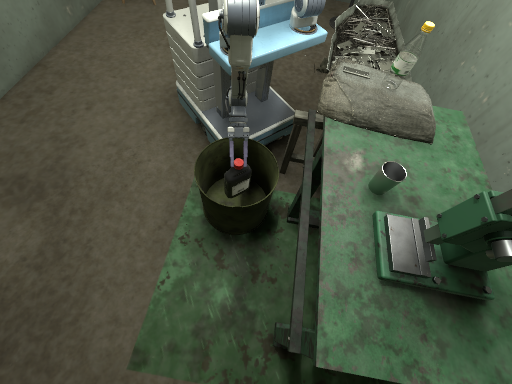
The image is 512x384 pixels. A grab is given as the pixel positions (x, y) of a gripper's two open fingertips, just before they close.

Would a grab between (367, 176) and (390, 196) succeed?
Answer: No

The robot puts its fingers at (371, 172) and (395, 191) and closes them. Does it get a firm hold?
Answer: Yes

